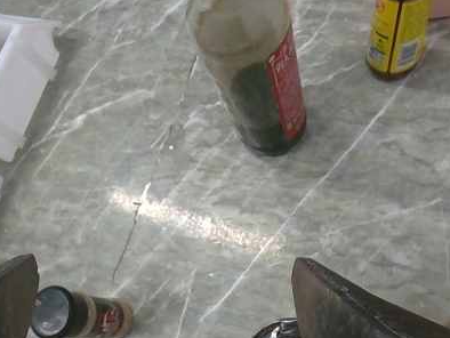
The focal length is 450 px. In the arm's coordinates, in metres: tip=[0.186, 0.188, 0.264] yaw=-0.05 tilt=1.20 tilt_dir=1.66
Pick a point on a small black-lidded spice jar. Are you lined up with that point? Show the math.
Small black-lidded spice jar: at (66, 315)
Where the gripper would land, going straight down: (282, 319)
Offset right in the image: about -0.138 m
Offset up in the image: about -0.001 m
Image right, in the arm's axes = (cos(yaw), sin(yaw)) = (cos(-0.05), sin(-0.05)) = (0.999, -0.050)
Image up, in the arm's axes = (-sin(yaw), cos(yaw)) = (0.050, 0.999)
Move = offset right * image right + offset up * image up = -0.138 * (0.999, -0.050) + (-0.001) * (0.050, 0.999) = (-0.138, 0.006) m
Goal = tip + move = (0.186, 0.188) + (-0.138, 0.006) = (0.048, 0.194) m
Distance to move = sqrt((-0.138)^2 + 0.006^2) = 0.138 m
Lined up (within 0.02 m)? 0.138 >= 0.02, so no
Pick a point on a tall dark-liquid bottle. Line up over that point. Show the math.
Tall dark-liquid bottle: at (239, 10)
Where the gripper would land, going straight down: (282, 319)
Offset right in the image: about 0.015 m (measured parallel to the ground, though from here the point appears left of the landing spot)
Offset up in the image: about 0.158 m
Image right, in the arm's axes = (cos(yaw), sin(yaw)) = (cos(-0.05), sin(-0.05)) = (0.999, -0.050)
Image up, in the arm's axes = (-sin(yaw), cos(yaw)) = (0.050, 0.999)
Move = offset right * image right + offset up * image up = 0.015 * (0.999, -0.050) + 0.158 * (0.050, 0.999) = (0.023, 0.157) m
Goal = tip + move = (0.186, 0.188) + (0.023, 0.157) = (0.209, 0.345) m
Distance to move = sqrt(0.023^2 + 0.157^2) = 0.159 m
Lined up already (within 0.02 m)? 0.159 >= 0.02, so no
